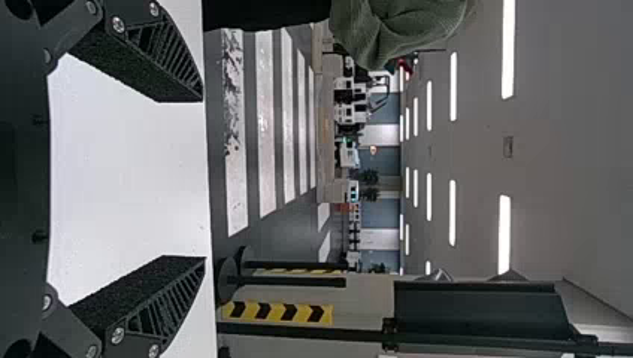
Q: How far does the surface at <580, 60> lie from the point of view of this shot?
A: 253 cm
Q: How far does the surface at <500, 284> lie from the point of view of this shot?
A: 146 cm
Q: How far does the surface at <345, 81> lie from the point of view of this shot?
A: 857 cm
